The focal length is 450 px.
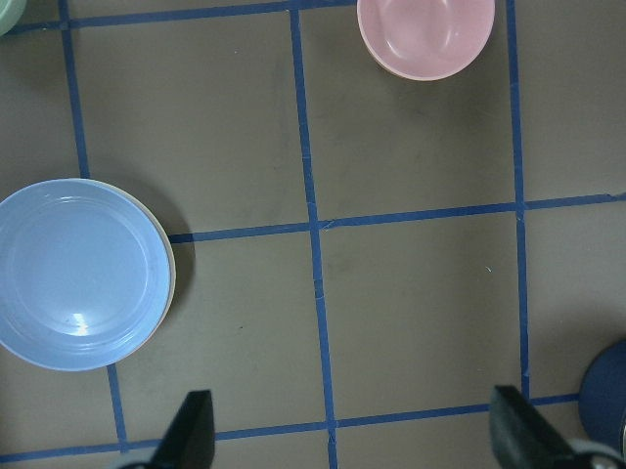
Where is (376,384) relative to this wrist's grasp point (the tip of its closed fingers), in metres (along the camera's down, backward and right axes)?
(0.120, -0.378, 0.060)

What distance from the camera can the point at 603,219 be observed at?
529 mm

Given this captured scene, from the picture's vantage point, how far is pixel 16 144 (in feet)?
1.622

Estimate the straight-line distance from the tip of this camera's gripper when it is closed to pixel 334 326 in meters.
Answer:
0.373

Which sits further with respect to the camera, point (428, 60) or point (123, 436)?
point (123, 436)

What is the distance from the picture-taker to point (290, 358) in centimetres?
53.1

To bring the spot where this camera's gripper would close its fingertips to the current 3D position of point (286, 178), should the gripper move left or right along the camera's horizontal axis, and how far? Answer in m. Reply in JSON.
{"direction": "left", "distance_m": 0.044}

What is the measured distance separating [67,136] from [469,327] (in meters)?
0.504

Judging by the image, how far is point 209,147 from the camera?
50.2 centimetres

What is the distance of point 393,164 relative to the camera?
51.2cm

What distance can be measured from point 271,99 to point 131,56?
0.511 ft

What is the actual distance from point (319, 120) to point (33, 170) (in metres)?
0.319

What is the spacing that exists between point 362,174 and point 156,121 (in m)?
0.233

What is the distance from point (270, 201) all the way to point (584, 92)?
375mm

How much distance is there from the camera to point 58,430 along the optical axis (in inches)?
20.99

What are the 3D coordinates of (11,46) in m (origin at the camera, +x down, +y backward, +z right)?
(-0.201, -0.482, -0.324)

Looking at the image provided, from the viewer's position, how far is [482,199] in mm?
521

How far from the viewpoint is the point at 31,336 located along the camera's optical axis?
500 millimetres

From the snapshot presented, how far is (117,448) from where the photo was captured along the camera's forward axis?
53.8 cm

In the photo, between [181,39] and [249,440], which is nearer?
[181,39]

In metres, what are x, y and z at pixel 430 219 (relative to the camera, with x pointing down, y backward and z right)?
(-0.017, -0.521, 0.133)

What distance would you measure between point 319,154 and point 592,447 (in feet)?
1.599

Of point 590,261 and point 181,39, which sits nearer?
point 181,39

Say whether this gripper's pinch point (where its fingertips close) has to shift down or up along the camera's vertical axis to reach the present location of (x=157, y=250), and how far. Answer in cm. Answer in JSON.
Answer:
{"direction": "up", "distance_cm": 4.0}

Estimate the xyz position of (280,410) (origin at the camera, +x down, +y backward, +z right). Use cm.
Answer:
(20.9, -53.7, -4.1)
